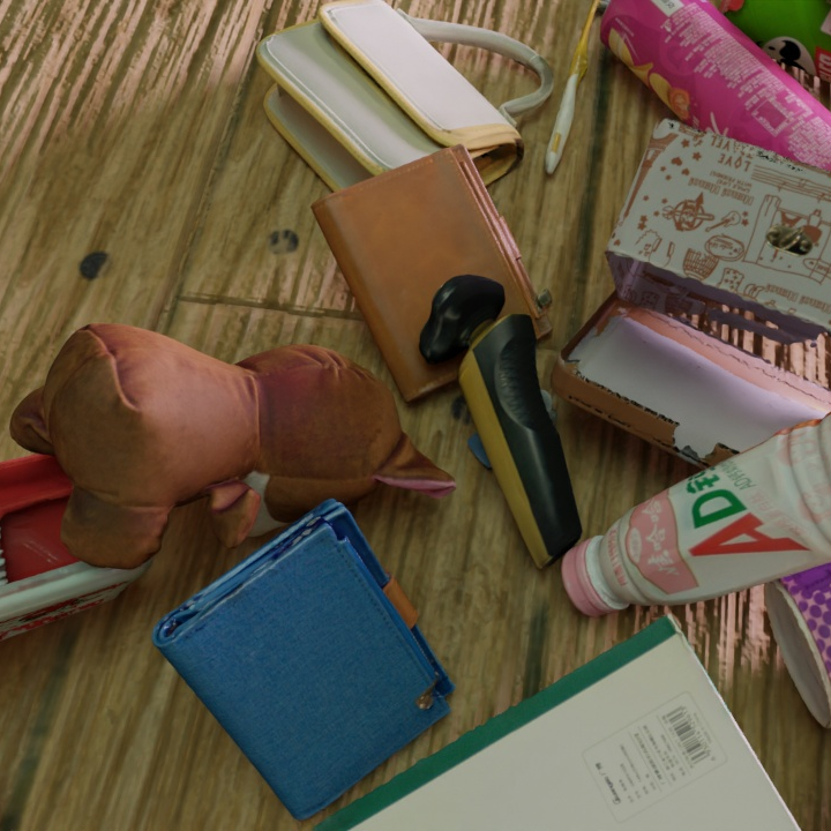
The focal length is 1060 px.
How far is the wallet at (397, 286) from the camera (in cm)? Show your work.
Endpoints: (360, 181), (455, 381)
Physical span ≈ 13.3 cm
Apparent span = sqrt((455 - 360)^2 + (381 - 181)^2) = 221 px
Distance = focal length * physical span / apparent span = 1060 * 13.3 / 221 = 63.8 cm
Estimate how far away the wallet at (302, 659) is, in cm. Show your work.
Endpoints: (239, 562), (382, 762)
Physical span ≈ 11.9 cm
Apparent span = sqrt((382 - 239)^2 + (762 - 562)^2) = 246 px
Distance = focal length * physical span / apparent span = 1060 * 11.9 / 246 = 51.3 cm
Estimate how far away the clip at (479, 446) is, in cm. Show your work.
Endpoints: (474, 456), (552, 396)
Physical span ≈ 5.8 cm
Apparent span = sqrt((552 - 474)^2 + (456 - 396)^2) = 98 px
Distance = focal length * physical span / apparent span = 1060 * 5.8 / 98 = 62.7 cm
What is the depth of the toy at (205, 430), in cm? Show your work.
Endpoints: (10, 424), (453, 485)
Physical span ≈ 23.1 cm
Apparent span = sqrt((453 - 10)^2 + (485 - 424)^2) = 447 px
Distance = focal length * physical span / apparent span = 1060 * 23.1 / 447 = 54.8 cm
